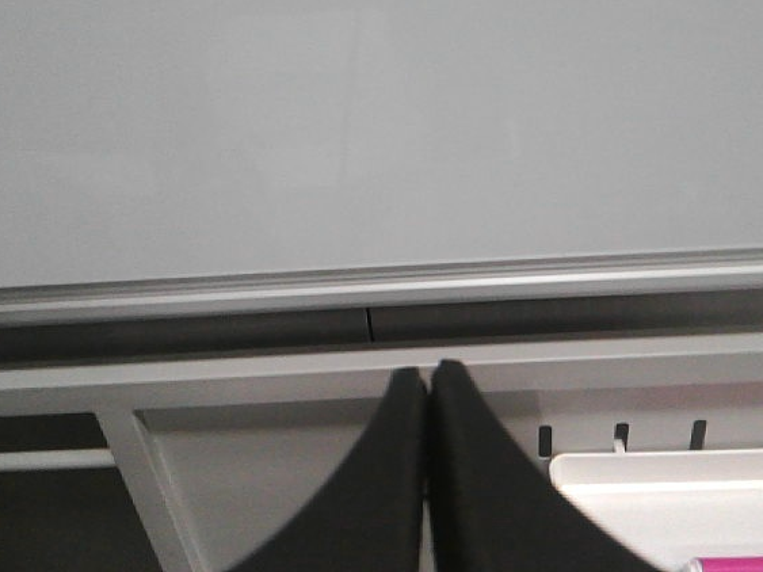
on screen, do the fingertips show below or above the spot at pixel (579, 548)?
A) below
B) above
B
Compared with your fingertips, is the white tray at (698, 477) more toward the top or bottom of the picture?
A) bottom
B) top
A
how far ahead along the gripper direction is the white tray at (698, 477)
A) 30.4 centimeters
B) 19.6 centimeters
B
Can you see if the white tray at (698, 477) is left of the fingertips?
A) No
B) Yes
A
